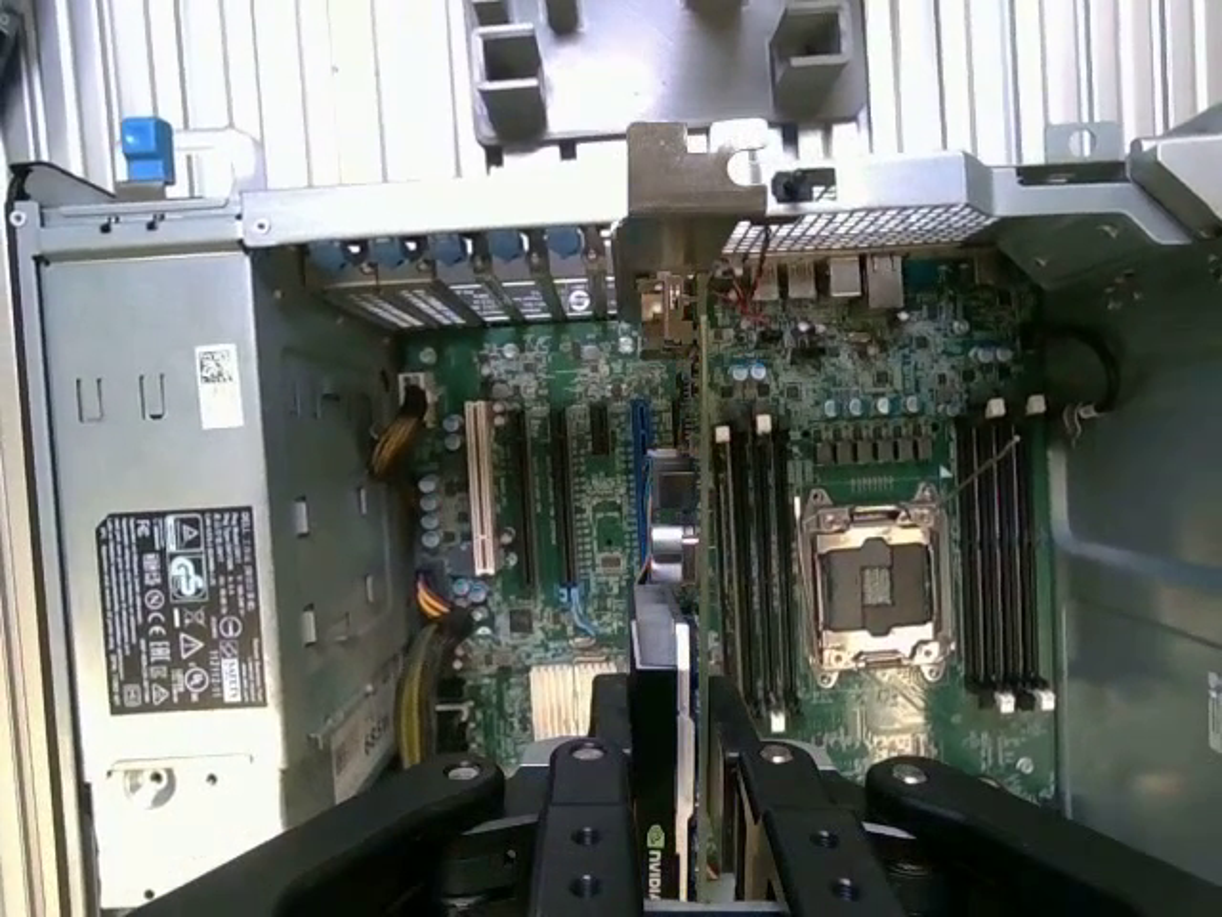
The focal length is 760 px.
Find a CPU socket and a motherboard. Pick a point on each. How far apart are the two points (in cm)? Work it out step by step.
CPU socket: at (875, 564), depth: about 38.1 cm
Motherboard: at (863, 419), depth: about 37.9 cm
Offset across the image: about 7.4 cm
Depth offset = 38.1 - 37.9 = 0.2 cm
Straight-line distance = sqrt(offset across the image^2 + depth offset^2) = sqrt(7.4^2 + 0.2^2) = 7.4 cm
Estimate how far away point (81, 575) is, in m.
0.237
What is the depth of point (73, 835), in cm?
23.9
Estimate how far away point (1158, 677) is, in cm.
31.4
